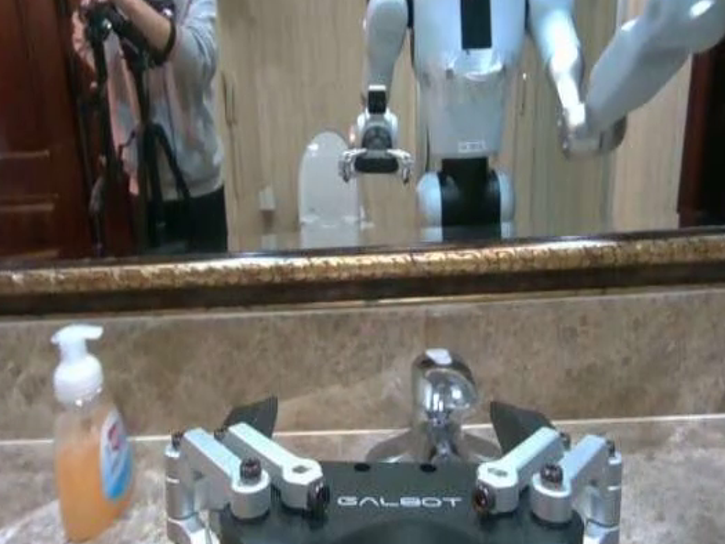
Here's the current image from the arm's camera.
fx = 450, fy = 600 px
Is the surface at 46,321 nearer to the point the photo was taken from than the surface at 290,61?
yes
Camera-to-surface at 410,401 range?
20.8 in
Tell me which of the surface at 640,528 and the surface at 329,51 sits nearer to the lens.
the surface at 640,528
